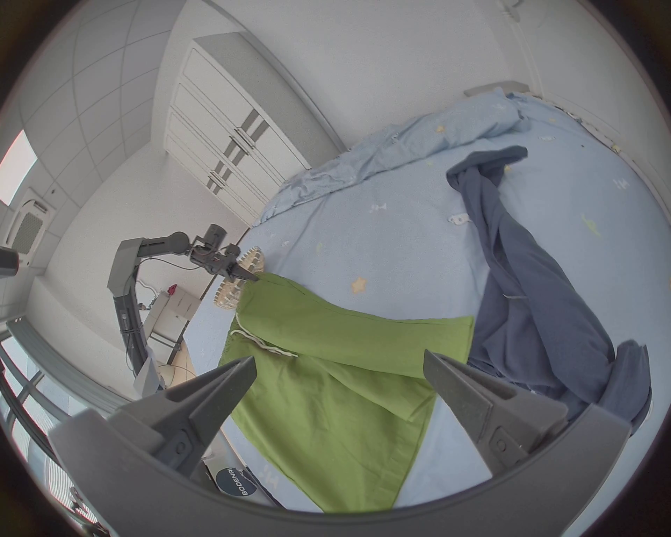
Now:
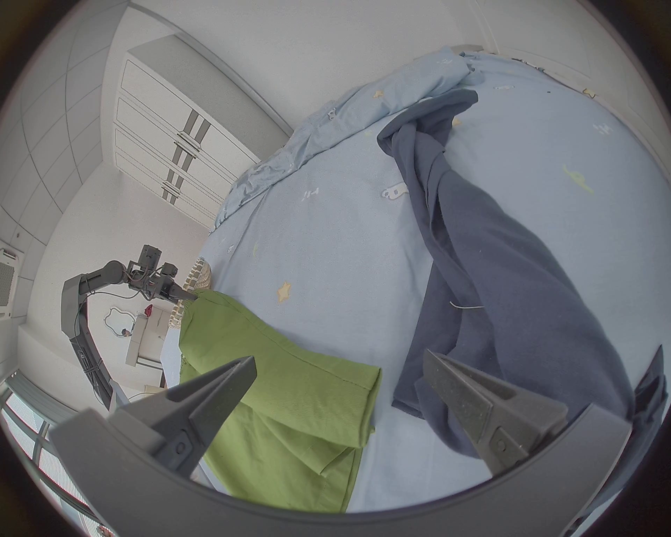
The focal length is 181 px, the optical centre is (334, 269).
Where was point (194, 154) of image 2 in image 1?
[247, 150]
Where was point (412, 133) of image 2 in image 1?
[478, 177]
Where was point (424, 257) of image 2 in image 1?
[482, 267]
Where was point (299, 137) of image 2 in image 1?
[360, 153]
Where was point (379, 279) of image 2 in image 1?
[449, 281]
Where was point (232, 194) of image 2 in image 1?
[283, 194]
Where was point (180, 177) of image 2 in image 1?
[229, 170]
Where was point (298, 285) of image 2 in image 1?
[374, 280]
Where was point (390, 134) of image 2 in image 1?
[457, 172]
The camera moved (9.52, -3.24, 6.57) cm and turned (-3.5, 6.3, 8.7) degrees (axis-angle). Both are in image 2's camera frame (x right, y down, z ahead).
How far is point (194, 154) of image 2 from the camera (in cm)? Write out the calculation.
Same point in image 1: (247, 150)
Lens distortion: too large to triangulate
Depth ≈ 108.8 cm
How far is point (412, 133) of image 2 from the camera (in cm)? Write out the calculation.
Same point in image 1: (478, 177)
Lens distortion: too large to triangulate
Depth ≈ 20.1 cm
